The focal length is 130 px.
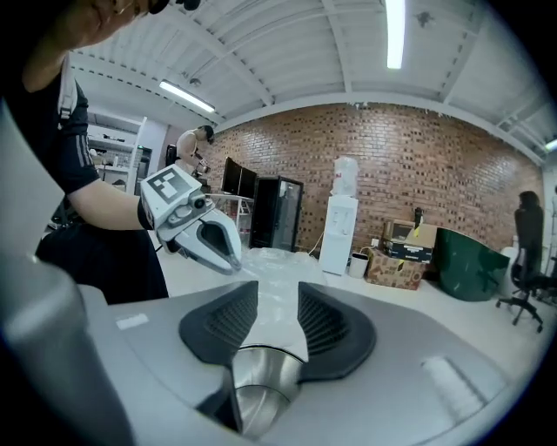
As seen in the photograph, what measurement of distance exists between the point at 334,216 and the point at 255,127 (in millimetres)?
2330

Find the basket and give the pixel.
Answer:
(260, 383)

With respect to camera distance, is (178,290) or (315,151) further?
(315,151)

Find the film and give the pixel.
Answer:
[270, 260]

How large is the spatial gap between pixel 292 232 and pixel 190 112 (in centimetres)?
369.8

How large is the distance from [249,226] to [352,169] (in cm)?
171.6

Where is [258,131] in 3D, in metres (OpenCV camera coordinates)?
(-0.394, -1.713, 2.284)

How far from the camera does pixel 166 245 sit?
0.513 ft

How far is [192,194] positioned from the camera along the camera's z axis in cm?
17.9

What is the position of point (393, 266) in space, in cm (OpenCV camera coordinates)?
(116.7, 48.5, 103.9)

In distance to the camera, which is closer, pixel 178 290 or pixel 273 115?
pixel 178 290

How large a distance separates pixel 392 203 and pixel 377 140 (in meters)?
0.89

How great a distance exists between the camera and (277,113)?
6.918ft

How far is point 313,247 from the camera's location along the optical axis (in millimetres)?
1844

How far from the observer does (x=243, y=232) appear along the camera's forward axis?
84.26 inches

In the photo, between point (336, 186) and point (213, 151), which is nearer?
point (336, 186)

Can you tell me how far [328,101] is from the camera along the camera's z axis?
1.67 metres

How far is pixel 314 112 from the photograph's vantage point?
1793mm

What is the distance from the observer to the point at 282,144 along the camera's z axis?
2057 mm
